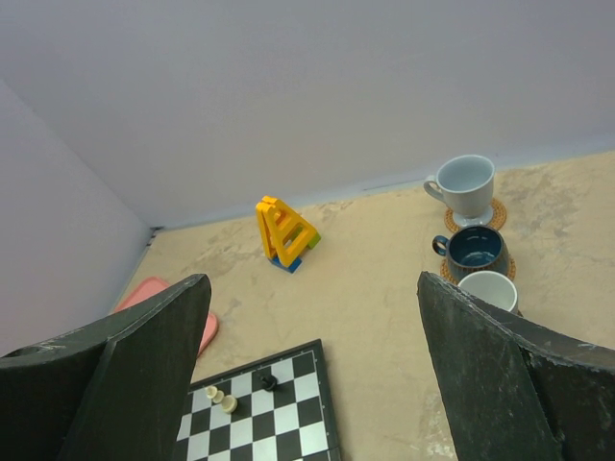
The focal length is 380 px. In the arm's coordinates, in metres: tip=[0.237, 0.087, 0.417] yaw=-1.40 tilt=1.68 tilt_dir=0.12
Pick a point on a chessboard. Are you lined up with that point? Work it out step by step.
Chessboard: pixel (284, 423)
Where the gripper would land if lowered straight down: below the picture
Gap right in the picture ≈ -0.209 m
Gap up in the picture ≈ 0.106 m
Picture right, in the arm's axes = (cos(yaw), sin(yaw)) = (cos(-1.40), sin(-1.40)) = (0.170, -0.985)
Picture up, in the arm's axes = (-sin(yaw), cos(yaw)) = (0.985, 0.170)
Move = gap right × picture right + gap up × picture up = -0.209 × (0.170, -0.985) + 0.106 × (0.985, 0.170) = (0.069, 0.224) m
New position = tip + move = (0.237, 0.087) + (0.069, 0.224) = (0.306, 0.311) m
Distance to move = √(0.069² + 0.224²) = 0.234 m
Lined up (within 0.02 m)? 0.234 ≥ 0.02, so no
